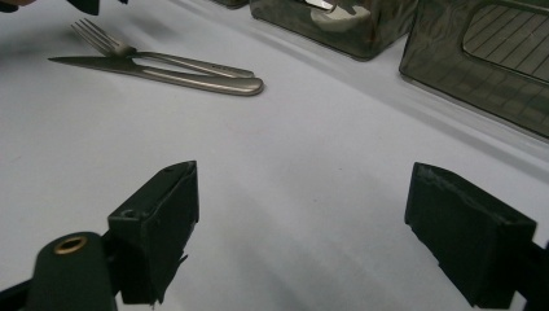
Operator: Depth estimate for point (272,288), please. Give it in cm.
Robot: 12.1cm
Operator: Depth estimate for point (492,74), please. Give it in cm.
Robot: 16.0cm
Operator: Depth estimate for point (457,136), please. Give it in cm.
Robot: 16.7cm
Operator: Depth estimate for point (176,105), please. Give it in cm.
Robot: 21.3cm
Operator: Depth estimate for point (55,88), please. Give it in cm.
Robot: 24.7cm
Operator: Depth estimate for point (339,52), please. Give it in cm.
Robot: 23.8cm
